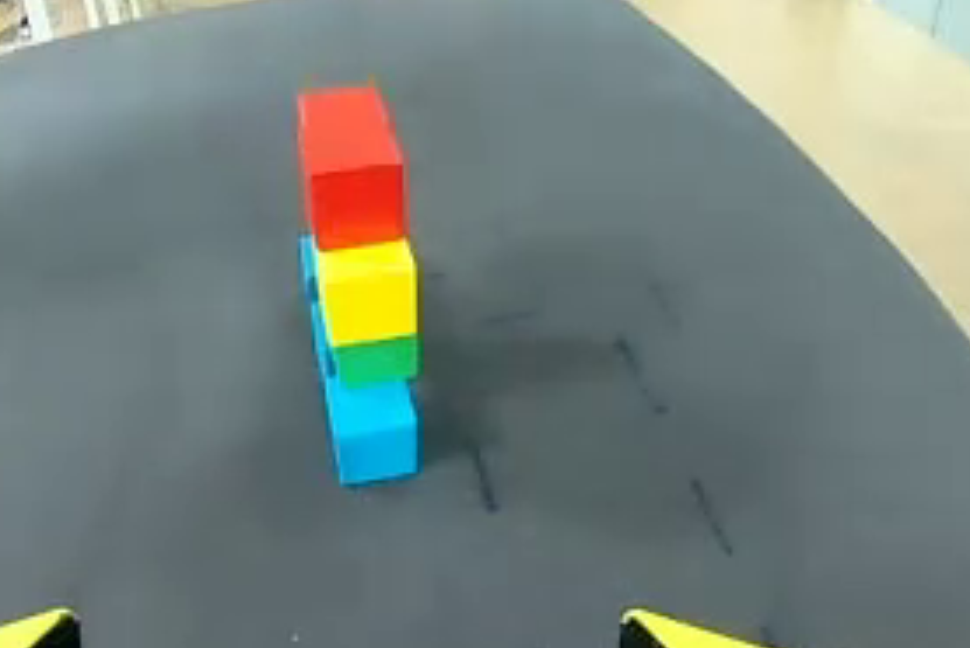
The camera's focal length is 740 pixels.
1. how wide the yellow cube near 365,281 is, in inches? A rough figure will do. Write numbers in words.
One inch
2. Verify: width of the red cube near 348,152 > 0.54 inches?
Yes
3. Find the depth of the yellow cube near 365,281. Give it in inches. A rough figure will do. Write numbers in words.
Nine inches
